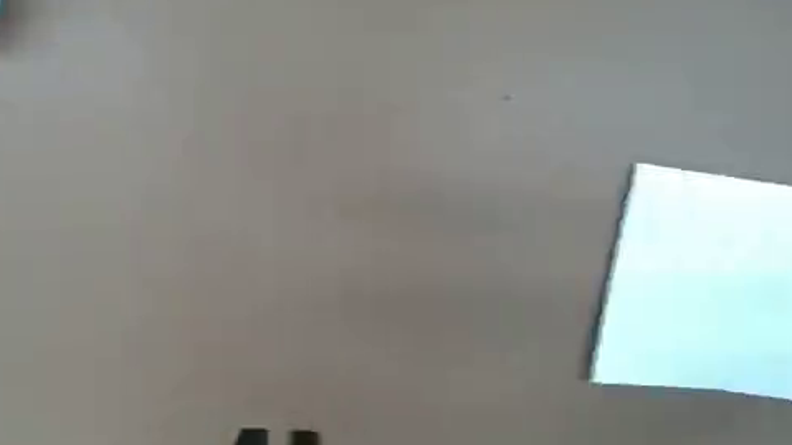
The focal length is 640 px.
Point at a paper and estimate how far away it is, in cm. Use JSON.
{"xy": [725, 287], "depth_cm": 61.7}
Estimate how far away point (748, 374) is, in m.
0.641
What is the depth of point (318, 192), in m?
0.560
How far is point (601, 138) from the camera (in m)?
0.576
